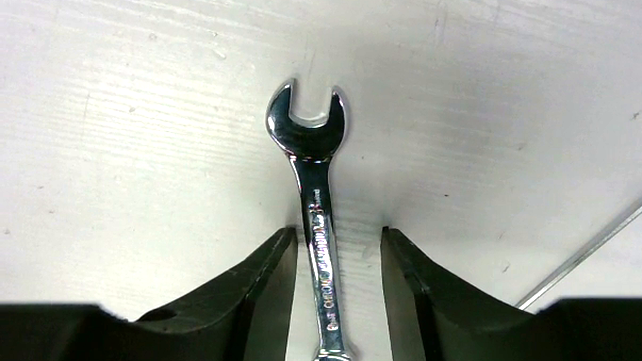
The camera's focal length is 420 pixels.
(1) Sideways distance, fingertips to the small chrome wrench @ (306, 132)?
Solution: It comes to 0.01 metres left.
